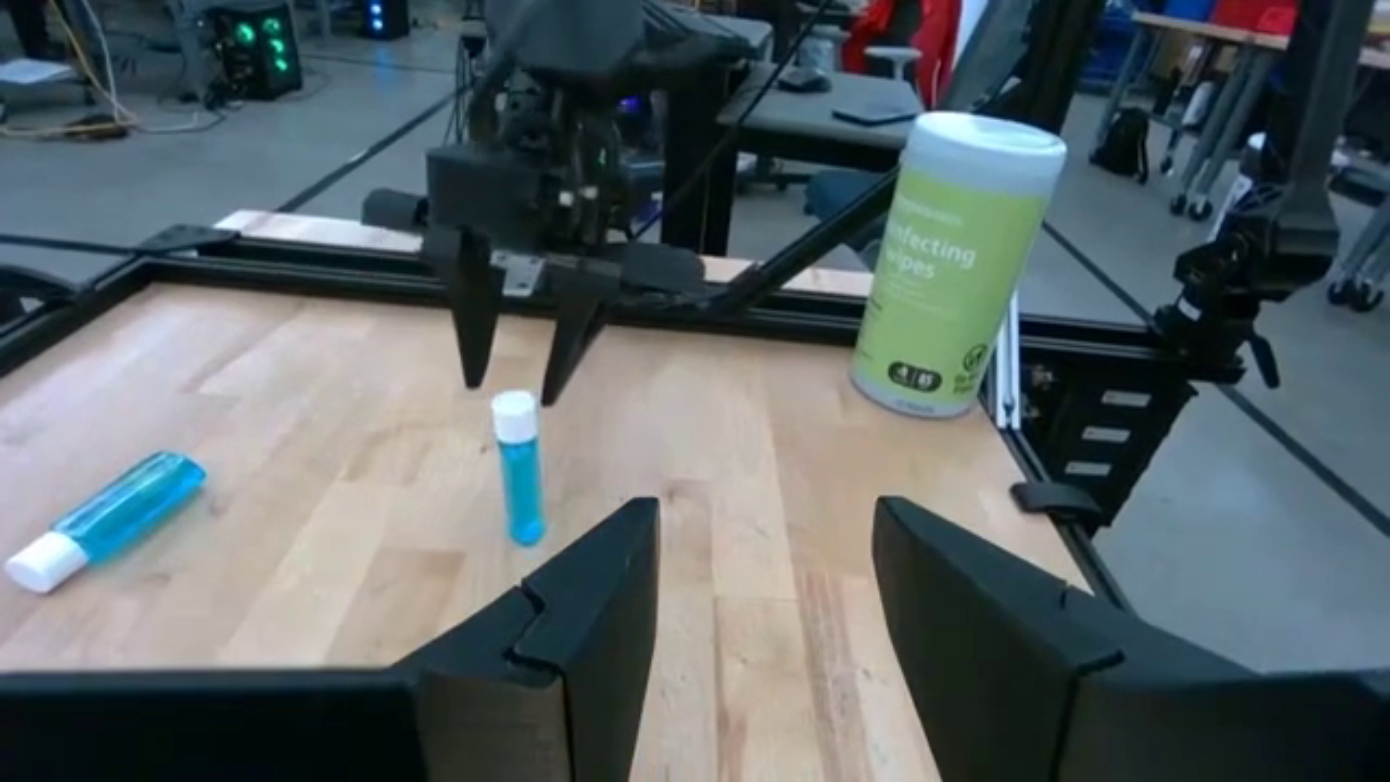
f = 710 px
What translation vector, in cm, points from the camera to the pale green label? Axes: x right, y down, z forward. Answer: (18.0, -11.3, 49.0)
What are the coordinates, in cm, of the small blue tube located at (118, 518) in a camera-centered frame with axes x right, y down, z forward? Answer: (-30.8, 6.3, 36.8)
